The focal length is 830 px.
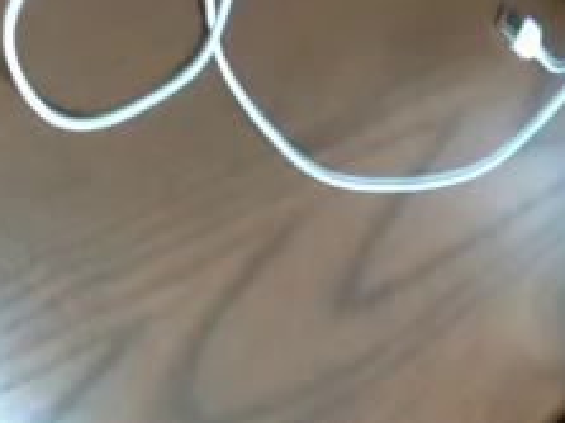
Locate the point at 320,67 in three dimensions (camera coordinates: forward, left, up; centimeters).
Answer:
(35.3, -1.4, 6.1)

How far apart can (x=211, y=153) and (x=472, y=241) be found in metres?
0.17

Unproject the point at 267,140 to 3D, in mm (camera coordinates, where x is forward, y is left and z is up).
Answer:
(338, 7, 29)

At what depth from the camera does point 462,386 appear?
1.431 feet

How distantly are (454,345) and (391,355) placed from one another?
44mm

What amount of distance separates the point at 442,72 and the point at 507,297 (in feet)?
0.41

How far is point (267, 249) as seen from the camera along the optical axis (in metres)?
0.34

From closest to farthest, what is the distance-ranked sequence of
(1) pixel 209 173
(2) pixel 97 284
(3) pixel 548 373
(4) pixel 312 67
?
(2) pixel 97 284 → (1) pixel 209 173 → (4) pixel 312 67 → (3) pixel 548 373

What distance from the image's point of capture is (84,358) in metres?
0.29

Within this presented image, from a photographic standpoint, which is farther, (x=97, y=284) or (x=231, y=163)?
(x=231, y=163)

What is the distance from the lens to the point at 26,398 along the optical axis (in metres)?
0.28

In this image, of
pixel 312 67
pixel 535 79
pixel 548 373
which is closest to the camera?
pixel 312 67

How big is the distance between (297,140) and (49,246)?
0.12m

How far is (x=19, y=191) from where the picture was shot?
0.882 feet

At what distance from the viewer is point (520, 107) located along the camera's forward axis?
0.45 metres

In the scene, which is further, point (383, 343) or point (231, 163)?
point (383, 343)

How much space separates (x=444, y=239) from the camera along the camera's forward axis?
0.42m

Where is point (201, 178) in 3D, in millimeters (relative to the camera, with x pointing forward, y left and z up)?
(319, 32, 13)

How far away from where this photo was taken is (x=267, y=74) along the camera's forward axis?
0.34 meters

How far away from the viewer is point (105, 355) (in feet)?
0.98

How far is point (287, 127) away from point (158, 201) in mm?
68

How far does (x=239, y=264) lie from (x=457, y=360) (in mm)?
149
